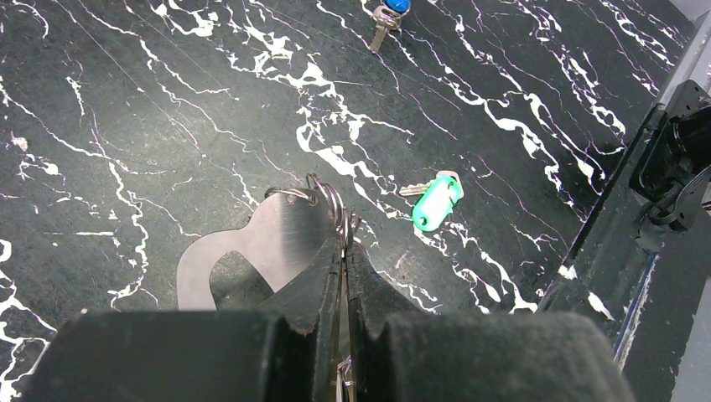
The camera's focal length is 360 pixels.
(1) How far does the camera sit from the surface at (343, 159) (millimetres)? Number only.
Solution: 256
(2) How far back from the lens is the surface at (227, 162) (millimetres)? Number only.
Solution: 231
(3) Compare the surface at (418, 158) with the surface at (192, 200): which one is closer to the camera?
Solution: surface at (192, 200)
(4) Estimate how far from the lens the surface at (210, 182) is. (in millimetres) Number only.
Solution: 224
